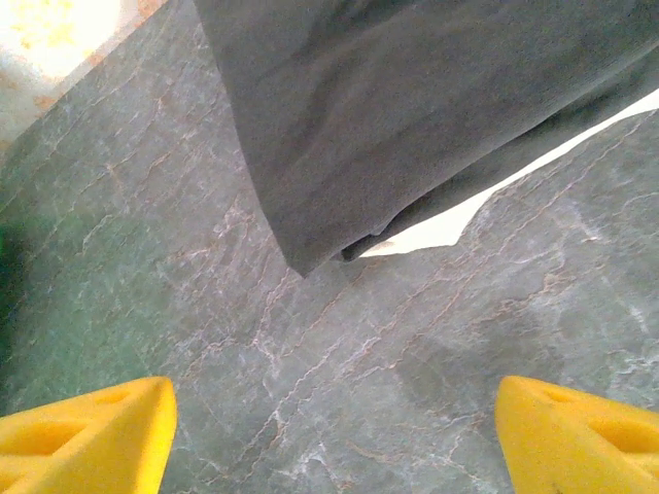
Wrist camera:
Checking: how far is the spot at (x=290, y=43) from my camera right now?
roughly 21.7 cm

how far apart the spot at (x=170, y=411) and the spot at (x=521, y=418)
roughly 7.7 cm

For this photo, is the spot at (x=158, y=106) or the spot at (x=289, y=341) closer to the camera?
the spot at (x=289, y=341)

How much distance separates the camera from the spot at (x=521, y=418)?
roughly 8.2 cm

